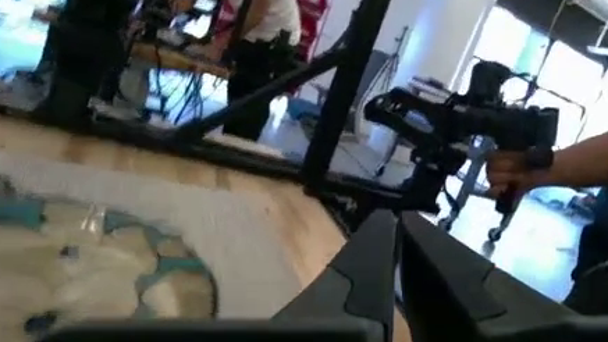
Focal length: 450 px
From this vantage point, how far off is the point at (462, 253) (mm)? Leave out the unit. 78
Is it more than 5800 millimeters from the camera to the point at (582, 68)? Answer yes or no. No.
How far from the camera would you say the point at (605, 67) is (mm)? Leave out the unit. 4418
